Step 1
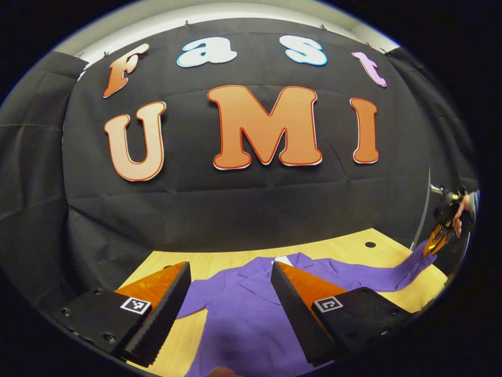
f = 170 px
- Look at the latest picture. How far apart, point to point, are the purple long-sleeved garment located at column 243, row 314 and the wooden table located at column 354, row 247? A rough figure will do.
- 559 mm.
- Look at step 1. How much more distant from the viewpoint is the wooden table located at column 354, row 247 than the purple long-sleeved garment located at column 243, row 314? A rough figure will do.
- 282 mm.
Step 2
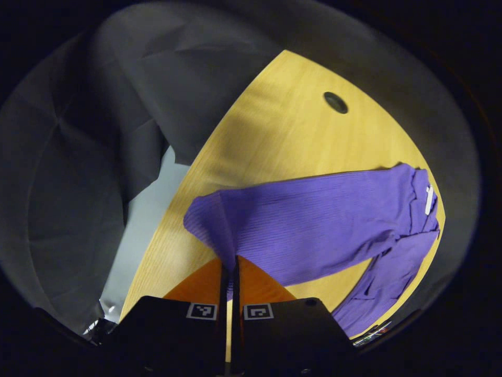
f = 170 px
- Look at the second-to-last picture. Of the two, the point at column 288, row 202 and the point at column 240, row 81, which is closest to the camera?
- The point at column 240, row 81.
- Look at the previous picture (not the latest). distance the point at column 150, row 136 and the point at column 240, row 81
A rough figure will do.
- 393 mm.
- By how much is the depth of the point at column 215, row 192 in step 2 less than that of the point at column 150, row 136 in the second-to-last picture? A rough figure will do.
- 344 mm.
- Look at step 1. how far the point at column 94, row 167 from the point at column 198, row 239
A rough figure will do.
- 626 mm.
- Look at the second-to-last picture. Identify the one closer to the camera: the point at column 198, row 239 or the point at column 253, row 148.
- The point at column 253, row 148.
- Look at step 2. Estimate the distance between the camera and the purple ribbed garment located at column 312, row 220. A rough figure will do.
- 180 mm.
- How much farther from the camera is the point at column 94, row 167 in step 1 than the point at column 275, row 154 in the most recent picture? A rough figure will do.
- 325 mm.
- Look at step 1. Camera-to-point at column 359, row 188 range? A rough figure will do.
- 622 mm.
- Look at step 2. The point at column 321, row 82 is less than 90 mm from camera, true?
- No.
